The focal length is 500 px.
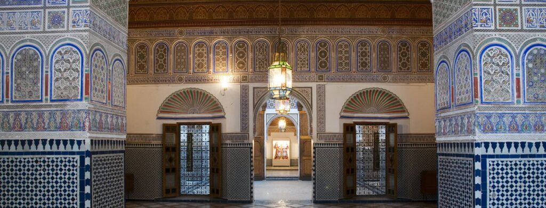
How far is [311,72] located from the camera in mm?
7988

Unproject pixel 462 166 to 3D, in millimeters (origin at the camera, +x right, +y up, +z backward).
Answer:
(1358, -446, -3559)

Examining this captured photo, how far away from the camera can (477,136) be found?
333 centimetres

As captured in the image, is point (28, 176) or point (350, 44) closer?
point (28, 176)

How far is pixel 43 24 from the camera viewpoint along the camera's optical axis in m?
3.62

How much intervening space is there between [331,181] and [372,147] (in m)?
1.24

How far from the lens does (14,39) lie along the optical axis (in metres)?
3.65

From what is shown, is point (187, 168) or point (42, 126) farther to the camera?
point (187, 168)

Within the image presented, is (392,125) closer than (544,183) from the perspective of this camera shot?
No

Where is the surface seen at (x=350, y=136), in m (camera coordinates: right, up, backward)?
(1.28, -0.54, -8.17)

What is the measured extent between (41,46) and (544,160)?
144 inches

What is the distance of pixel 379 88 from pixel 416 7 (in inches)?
57.5

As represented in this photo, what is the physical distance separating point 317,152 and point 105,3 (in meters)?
4.82

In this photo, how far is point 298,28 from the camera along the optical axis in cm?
805

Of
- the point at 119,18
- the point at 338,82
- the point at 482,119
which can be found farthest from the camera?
the point at 338,82

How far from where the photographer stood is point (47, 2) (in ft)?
11.9

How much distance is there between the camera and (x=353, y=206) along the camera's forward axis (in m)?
7.70

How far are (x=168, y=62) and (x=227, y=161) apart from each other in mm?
1891

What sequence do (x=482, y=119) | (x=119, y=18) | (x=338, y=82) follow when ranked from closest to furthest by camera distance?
1. (x=482, y=119)
2. (x=119, y=18)
3. (x=338, y=82)

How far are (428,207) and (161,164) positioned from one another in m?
4.27

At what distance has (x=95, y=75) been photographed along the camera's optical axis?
12.1 ft

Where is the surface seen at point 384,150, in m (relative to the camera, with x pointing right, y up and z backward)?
(1.95, -0.80, -8.63)

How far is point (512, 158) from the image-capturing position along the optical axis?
3377 millimetres
